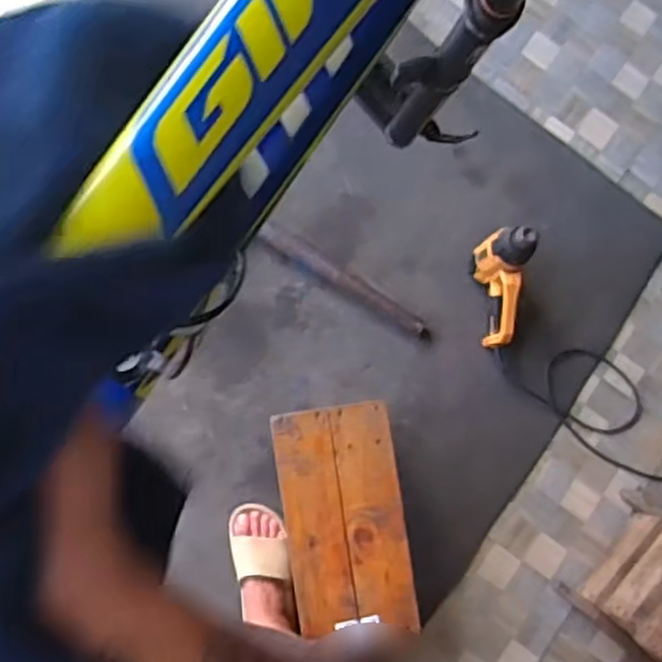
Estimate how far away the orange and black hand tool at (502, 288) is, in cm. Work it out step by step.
Edges: (515, 226), (485, 349)
Real size across the view ≈ 24.3 cm
Apparent size = √((515 − 485)² + (349 − 226)²) = 127 px
Focal length ≈ 740 px
Depth = focal length × real size / apparent size = 740 × 24.3 / 127 = 141.6 cm
